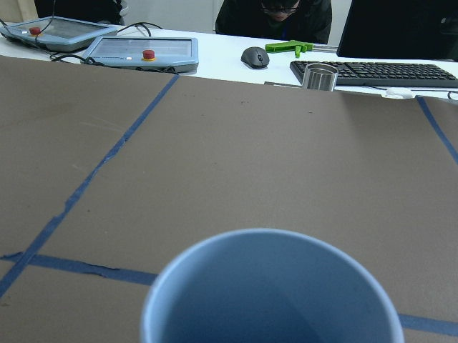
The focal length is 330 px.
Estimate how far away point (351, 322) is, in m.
0.121
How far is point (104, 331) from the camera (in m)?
0.210
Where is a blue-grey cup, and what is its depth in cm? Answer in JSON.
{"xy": [248, 285], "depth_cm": 14.6}
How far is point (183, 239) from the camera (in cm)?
27.7
